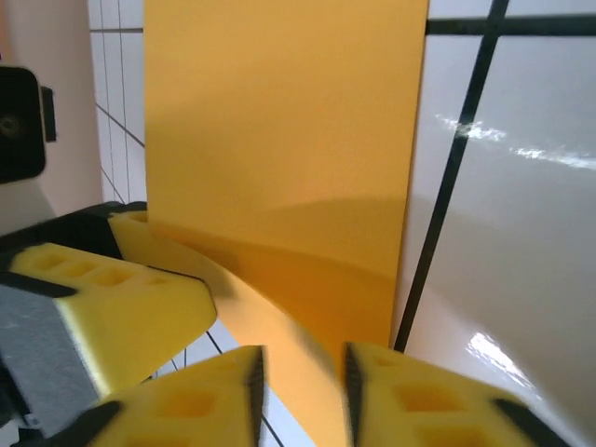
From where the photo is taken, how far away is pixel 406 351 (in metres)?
0.117

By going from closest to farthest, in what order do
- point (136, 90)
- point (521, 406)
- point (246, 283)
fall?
point (521, 406) < point (246, 283) < point (136, 90)

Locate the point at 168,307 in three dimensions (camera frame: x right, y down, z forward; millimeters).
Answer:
(-39, 24, 110)

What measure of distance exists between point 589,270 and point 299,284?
8.4cm

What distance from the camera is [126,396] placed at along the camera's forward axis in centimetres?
6.6

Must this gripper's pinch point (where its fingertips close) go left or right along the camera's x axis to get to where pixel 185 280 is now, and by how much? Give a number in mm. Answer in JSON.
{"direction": "left", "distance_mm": 37}

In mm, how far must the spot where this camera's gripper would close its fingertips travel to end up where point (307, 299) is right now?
40

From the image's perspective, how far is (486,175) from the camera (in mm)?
89

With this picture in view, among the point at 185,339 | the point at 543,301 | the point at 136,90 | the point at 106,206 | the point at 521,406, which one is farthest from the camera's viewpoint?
the point at 136,90

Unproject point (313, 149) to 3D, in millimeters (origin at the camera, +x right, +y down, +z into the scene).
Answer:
(5, -26, 123)

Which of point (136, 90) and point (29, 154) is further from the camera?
point (136, 90)

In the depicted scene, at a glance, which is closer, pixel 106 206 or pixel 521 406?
pixel 521 406

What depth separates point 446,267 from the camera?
0.101 meters

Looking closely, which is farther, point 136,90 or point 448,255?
point 136,90

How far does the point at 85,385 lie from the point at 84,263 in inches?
1.47

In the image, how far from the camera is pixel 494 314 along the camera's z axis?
0.091 meters

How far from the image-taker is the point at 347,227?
121 millimetres

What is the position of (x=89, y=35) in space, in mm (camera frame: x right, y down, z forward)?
(-313, -289, 548)

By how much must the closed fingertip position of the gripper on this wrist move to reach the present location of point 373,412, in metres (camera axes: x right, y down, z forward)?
(0.011, -0.003, -0.030)

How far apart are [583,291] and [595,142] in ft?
0.098

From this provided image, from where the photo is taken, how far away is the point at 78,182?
62.1cm

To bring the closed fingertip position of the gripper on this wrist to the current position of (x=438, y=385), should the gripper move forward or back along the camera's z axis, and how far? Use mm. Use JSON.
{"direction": "back", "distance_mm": 24}

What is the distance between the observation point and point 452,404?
0.215ft

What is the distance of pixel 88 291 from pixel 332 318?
0.078 m

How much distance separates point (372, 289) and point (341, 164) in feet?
0.137

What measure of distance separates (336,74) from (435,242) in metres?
0.060

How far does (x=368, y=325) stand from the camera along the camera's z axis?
4.90 inches
